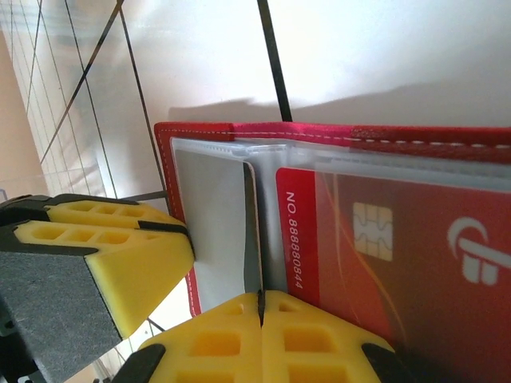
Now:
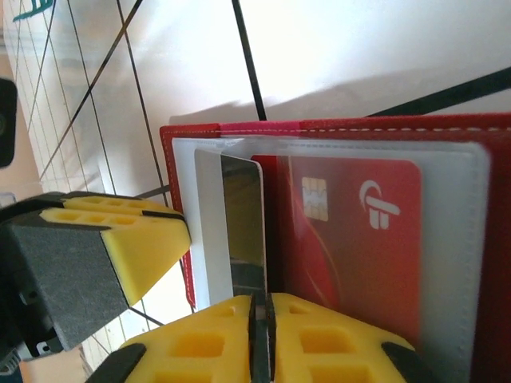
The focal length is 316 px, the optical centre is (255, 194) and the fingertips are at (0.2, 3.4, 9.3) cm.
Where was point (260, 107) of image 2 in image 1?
[285, 106]
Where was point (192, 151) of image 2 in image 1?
[196, 155]
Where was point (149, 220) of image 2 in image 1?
[145, 236]
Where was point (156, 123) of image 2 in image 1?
[156, 114]
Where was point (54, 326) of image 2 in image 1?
[36, 362]
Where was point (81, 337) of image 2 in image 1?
[68, 373]
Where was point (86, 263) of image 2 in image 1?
[69, 293]
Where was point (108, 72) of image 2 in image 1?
[103, 52]
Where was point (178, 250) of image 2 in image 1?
[182, 270]
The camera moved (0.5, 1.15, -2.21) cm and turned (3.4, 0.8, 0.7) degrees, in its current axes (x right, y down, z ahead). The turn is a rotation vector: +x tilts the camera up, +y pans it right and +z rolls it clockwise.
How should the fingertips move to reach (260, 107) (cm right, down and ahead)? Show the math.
Match in image 1: (285, 106)
Lens distortion: small
Corrected for the turn = (285, 106) rotated by (-3.4, -0.8, -0.7) degrees = (279, 126)
Parallax in x = 279 − 260 = 19 px
Pixels from centre = 279 − 255 = 24 px
Depth = (focal length × move right − pixels from centre × move ahead) ÷ parallax = (316 × 0.5 − 24 × (-2.21)) ÷ 19 = (158 − (-53.04)) ÷ 19 = 211.04 ÷ 19 = 11.1 cm
Right of the camera = (x − centre x) × depth ÷ focal length = (260 − 255) × 11.1 ÷ 316 = 0.2 cm
Down from the camera = (y − centre y) × depth ÷ focal length = (107 − 194) × 11.1 ÷ 316 = -3.1 cm
Offset = (right, down, depth) − fingertips = (0.2, -3.1, 11.1) − (0.2, 3.4, 9.3) = (0.0, -6.5, 1.8) cm
Between the fingers? no
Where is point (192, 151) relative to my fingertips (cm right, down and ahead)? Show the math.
Match in image 1: (196, 155)
Lens distortion: small
Corrected for the turn = (196, 155) rotated by (-3.4, -0.8, -0.7) degrees = (191, 175)
Parallax in y = 175 − 151 = 24 px
Pixels from centre = 175 − 194 = -19 px
Depth = (focal length × move down − pixels from centre × move ahead) ÷ parallax = (316 × 1.15 − (-19) × (-2.21)) ÷ 24 = (363.4 − 41.99) ÷ 24 = 321.41 ÷ 24 = 13.4 cm
Right of the camera = (x − centre x) × depth ÷ focal length = (192 − 255) × 13.4 ÷ 316 = -2.7 cm
Down from the camera = (y − centre y) × depth ÷ focal length = (151 − 194) × 13.4 ÷ 316 = -1.8 cm
Offset = (right, down, depth) − fingertips = (-2.7, -1.8, 13.4) − (0.2, 3.4, 9.3) = (-2.9, -5.2, 4.1) cm
Between the fingers? no
